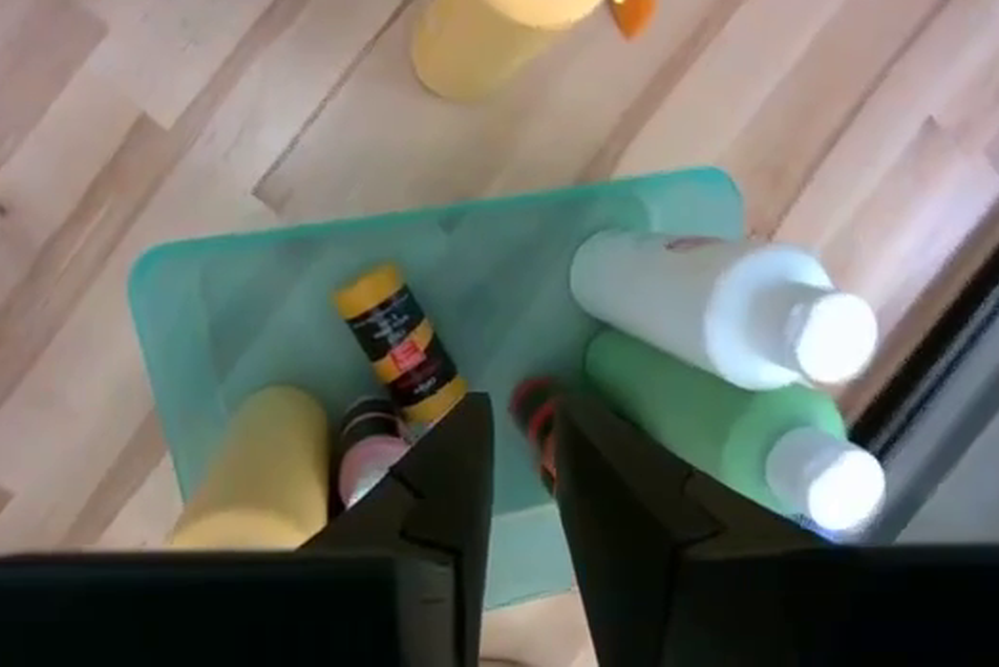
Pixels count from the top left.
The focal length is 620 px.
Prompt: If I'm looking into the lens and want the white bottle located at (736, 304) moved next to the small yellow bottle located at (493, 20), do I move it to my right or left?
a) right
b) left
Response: a

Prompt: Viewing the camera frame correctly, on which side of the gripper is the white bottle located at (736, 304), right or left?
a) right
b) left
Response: a

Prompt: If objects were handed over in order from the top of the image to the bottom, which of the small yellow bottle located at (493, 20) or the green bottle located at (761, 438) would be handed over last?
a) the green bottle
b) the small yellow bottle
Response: a

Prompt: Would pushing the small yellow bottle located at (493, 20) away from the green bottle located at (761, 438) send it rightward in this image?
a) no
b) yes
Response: a

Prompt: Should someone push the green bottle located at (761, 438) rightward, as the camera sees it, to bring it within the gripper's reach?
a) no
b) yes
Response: a

